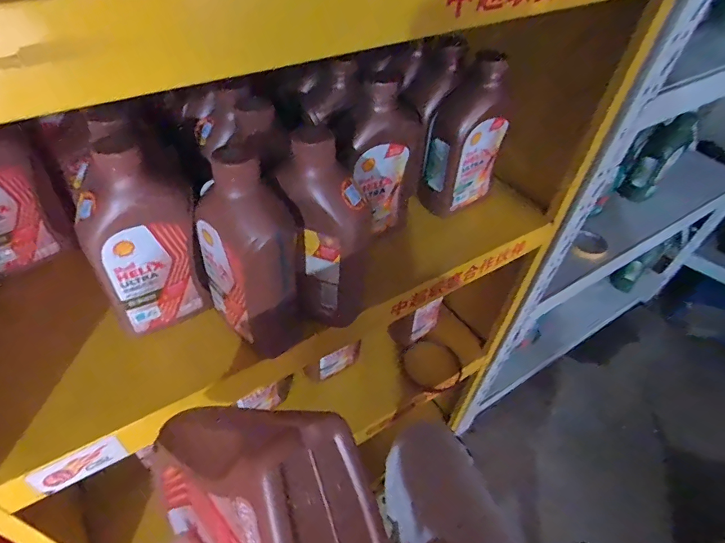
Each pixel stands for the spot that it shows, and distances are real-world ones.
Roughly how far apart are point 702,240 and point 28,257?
1.963m

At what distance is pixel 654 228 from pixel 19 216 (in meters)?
1.664

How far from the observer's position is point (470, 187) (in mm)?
660

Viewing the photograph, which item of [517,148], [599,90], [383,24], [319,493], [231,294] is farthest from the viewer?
[517,148]

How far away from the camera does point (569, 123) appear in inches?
23.21

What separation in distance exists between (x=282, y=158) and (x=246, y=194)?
0.188 ft

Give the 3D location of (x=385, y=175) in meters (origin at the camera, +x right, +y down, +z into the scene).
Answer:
(0.027, -0.124, 0.564)

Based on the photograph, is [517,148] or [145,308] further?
[517,148]

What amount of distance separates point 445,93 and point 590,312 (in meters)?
1.498

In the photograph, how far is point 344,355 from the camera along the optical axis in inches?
33.44

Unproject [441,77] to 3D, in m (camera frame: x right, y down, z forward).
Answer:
(0.103, -0.261, 0.595)

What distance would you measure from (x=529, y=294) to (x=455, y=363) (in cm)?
21.3

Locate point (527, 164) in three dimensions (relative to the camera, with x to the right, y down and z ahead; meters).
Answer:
(0.239, -0.157, 0.666)

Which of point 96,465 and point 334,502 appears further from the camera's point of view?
point 96,465

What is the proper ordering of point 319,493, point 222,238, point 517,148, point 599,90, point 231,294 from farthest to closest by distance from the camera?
point 517,148
point 599,90
point 231,294
point 222,238
point 319,493

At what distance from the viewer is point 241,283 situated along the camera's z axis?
16.04 inches

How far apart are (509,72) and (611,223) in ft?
3.209

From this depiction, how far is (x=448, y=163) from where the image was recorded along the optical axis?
62.5cm

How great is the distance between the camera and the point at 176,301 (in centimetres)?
47.0

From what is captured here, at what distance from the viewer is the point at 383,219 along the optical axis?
0.610 meters

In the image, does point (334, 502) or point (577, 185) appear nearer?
point (334, 502)

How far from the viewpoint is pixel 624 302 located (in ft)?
5.844

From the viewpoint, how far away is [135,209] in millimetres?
376
